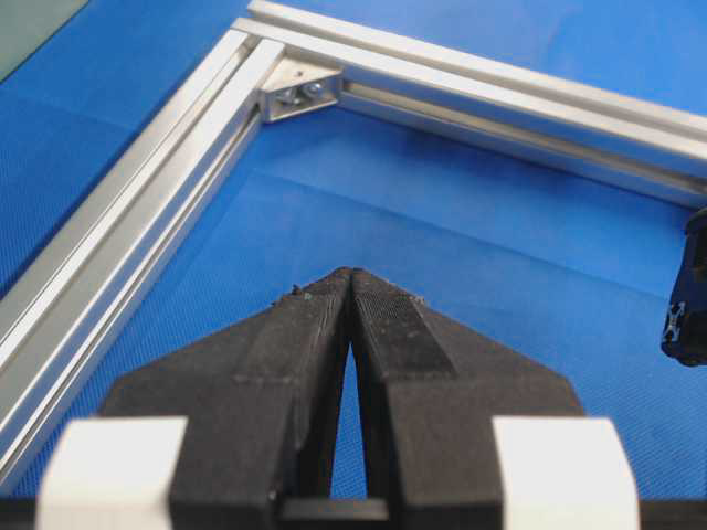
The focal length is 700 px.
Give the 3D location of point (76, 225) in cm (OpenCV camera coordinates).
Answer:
(-9.7, -1.3, 25.6)

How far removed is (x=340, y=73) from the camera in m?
0.328

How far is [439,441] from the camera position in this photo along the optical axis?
2.67 inches

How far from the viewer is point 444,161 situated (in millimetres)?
325

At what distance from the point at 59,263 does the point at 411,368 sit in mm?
196

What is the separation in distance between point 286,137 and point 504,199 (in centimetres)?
10.4

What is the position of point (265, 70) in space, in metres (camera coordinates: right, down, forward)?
(-0.035, -0.087, 0.322)

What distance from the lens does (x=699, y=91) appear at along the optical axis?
0.369 meters

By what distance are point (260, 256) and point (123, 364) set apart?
6.8 centimetres

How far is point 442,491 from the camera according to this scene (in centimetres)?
6.2

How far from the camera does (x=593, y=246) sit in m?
0.296

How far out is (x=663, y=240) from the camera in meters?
0.301

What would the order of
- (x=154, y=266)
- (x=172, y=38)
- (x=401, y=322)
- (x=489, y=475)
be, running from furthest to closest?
(x=172, y=38) > (x=154, y=266) > (x=401, y=322) > (x=489, y=475)

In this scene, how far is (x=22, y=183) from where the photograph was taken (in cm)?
30.4

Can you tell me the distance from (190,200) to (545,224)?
15.0 centimetres

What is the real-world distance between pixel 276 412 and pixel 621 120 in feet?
0.910

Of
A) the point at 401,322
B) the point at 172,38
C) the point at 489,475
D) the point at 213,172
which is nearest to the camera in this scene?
the point at 489,475

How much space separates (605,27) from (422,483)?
0.401 meters

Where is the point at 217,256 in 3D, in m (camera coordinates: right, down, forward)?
(-0.050, -0.001, 0.283)

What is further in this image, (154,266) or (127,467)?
(154,266)

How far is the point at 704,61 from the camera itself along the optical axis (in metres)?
0.387

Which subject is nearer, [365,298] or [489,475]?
[489,475]

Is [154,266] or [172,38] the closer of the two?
[154,266]
